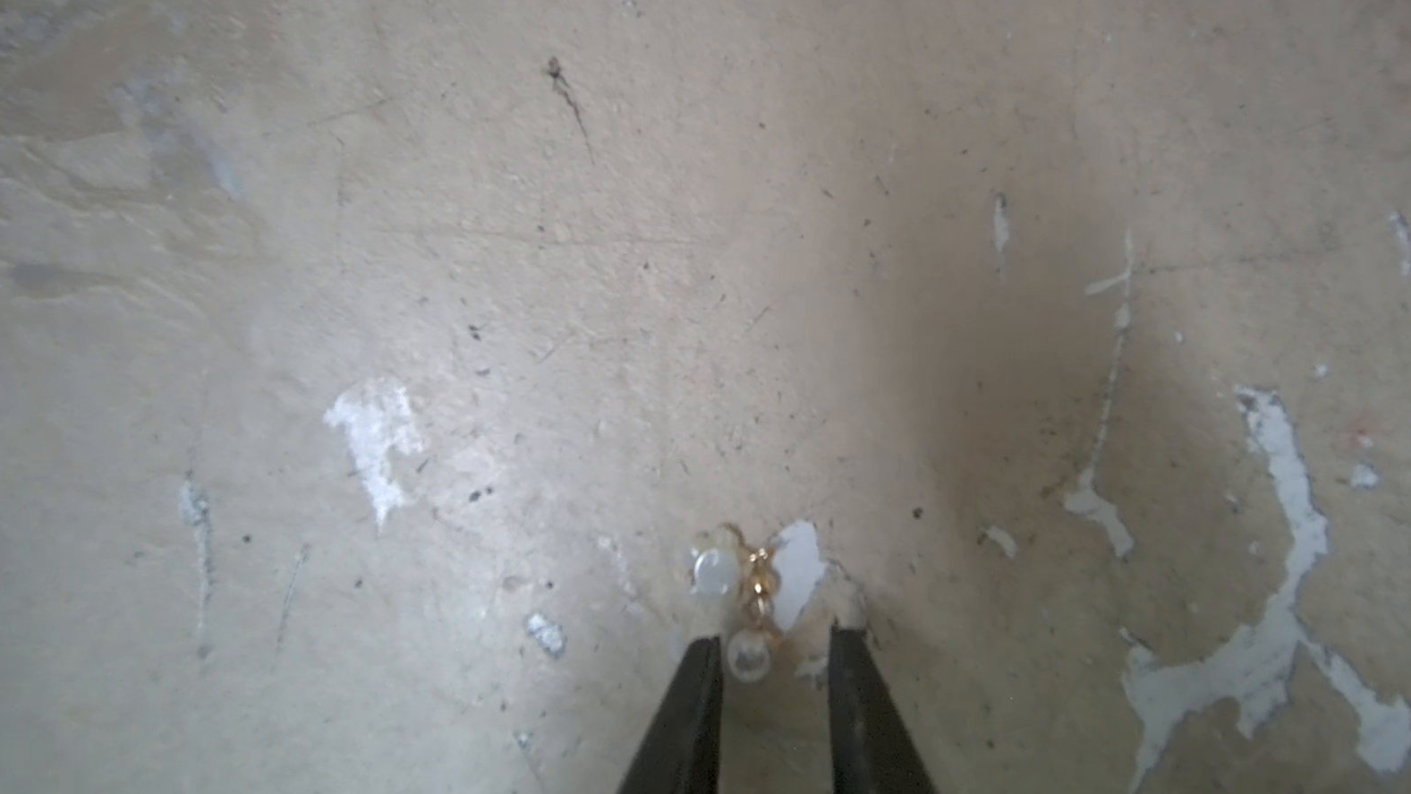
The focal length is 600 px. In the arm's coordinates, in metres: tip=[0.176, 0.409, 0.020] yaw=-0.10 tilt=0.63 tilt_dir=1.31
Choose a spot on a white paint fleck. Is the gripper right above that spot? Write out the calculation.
White paint fleck: pixel (799, 567)
Spot straight below the gripper: (769, 651)
Error right in the picture ≈ 0.006 m
Error up in the picture ≈ 0.014 m
Picture right, in the arm's axes = (cos(yaw), sin(yaw)) = (cos(-0.10), sin(-0.10)) = (0.995, -0.100)
Picture up, in the arm's axes = (-sin(yaw), cos(yaw)) = (0.100, 0.995)
Move = error right × picture right + error up × picture up = 0.006 × (0.995, -0.100) + 0.014 × (0.100, 0.995) = (0.007, 0.013) m
Goal = tip + move = (0.176, 0.409) + (0.007, 0.013) = (0.183, 0.422) m
Distance to move = √(0.007² + 0.013²) = 0.015 m
Lined up (within 0.02 m)? 0.015 < 0.02, so yes
